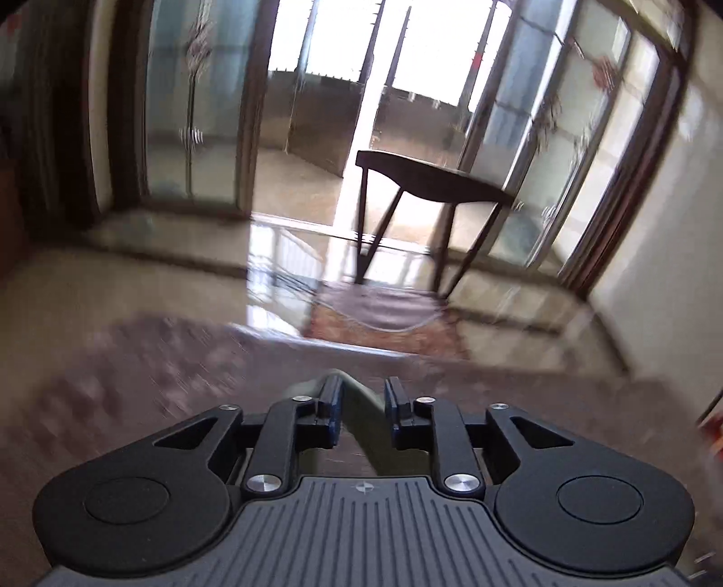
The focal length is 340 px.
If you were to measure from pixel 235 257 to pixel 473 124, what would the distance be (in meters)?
1.546

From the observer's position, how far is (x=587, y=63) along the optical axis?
1.320 meters

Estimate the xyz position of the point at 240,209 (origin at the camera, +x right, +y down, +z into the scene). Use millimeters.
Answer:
(-804, -620, 2016)

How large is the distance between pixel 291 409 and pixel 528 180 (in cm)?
226.6

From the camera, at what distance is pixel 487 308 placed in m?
1.897

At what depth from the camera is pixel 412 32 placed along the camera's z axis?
2.102 metres

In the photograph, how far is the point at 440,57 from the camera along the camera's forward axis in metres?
2.213

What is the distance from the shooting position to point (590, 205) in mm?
1953

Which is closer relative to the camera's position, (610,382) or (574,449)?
(574,449)

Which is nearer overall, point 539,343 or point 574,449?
point 574,449

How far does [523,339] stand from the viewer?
174.8 centimetres

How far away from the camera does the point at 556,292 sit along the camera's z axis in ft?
7.465

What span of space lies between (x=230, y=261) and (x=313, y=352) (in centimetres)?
151.1

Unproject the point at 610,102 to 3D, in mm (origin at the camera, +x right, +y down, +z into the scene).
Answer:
(1545, -1288, 1420)

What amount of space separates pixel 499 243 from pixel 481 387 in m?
2.058

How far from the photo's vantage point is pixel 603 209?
1885 mm

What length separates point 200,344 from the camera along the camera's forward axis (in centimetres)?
36.5

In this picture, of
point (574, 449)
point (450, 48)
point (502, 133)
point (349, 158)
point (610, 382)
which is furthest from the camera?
point (349, 158)

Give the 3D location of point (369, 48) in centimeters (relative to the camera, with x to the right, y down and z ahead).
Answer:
(3.0, -214.8, 223.6)

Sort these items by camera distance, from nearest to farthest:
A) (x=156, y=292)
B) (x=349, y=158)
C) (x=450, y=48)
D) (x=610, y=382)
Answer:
(x=610, y=382) → (x=156, y=292) → (x=450, y=48) → (x=349, y=158)

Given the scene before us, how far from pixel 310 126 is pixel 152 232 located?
1.725 meters

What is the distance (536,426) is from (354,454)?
25.8 cm

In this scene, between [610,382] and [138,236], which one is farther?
[138,236]
